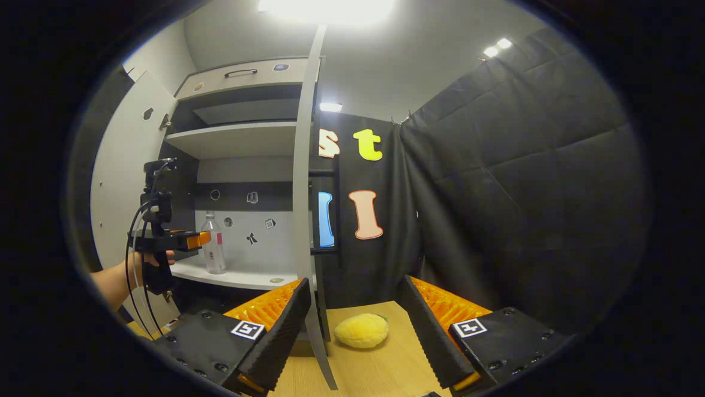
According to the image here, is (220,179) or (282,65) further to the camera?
(220,179)

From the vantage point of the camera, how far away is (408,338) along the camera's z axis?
522mm

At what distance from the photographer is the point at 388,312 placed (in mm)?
801

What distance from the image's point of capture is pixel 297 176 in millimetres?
181

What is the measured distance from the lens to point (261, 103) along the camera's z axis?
0.506m

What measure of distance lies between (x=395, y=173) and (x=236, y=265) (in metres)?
0.986

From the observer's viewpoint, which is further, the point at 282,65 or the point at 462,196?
the point at 462,196

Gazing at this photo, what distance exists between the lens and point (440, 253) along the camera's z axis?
86.8cm

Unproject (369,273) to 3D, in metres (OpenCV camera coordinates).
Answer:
(0.093, 0.460, 0.961)

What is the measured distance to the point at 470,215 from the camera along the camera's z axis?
721 millimetres

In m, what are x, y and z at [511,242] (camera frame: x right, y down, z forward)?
(0.597, 0.187, 0.519)

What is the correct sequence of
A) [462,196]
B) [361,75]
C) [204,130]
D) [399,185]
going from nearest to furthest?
[204,130] < [462,196] < [399,185] < [361,75]

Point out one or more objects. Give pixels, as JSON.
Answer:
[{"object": "wooden table", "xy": [379, 369]}]

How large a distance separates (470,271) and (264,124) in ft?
3.276

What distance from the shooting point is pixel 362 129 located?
46.13 inches

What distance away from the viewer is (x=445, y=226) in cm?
87.0

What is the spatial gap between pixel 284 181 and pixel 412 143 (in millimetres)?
850

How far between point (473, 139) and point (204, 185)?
1136 mm
